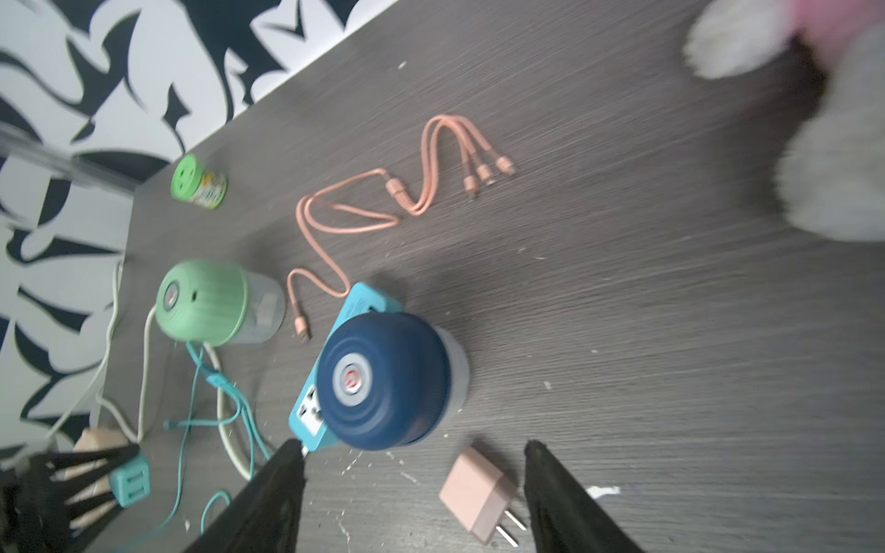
### If the image were displayed upside down on a monitor, which of the blue grinder or the pink charger plug would a viewer see further down the screen?
The blue grinder.

### In a NumPy image array indexed as img[row, col] with row 0 at the top, is the row index of the pink charger plug smaller than that of the blue grinder?
No.

